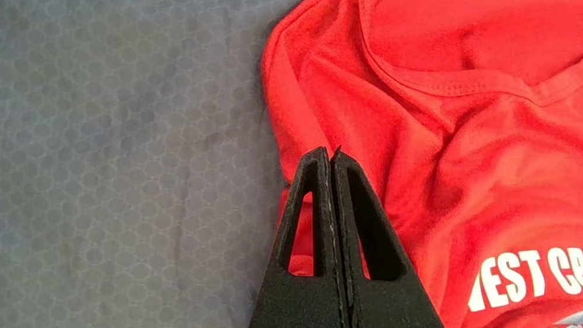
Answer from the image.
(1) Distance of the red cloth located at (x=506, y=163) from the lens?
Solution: Somewhere near 203 millimetres.
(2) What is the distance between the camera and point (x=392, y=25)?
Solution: Somewhere near 187 millimetres.
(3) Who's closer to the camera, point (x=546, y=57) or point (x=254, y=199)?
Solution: point (x=254, y=199)
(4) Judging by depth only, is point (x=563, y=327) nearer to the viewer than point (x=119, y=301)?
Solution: no
